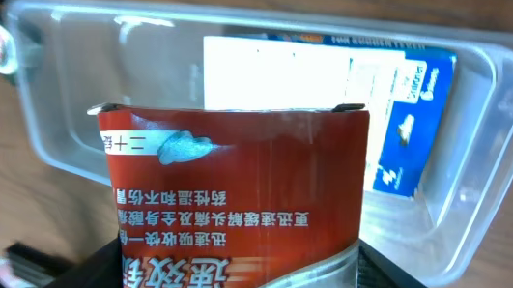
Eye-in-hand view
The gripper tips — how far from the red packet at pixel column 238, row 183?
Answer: 1.3 inches
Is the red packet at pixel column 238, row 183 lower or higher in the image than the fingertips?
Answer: higher
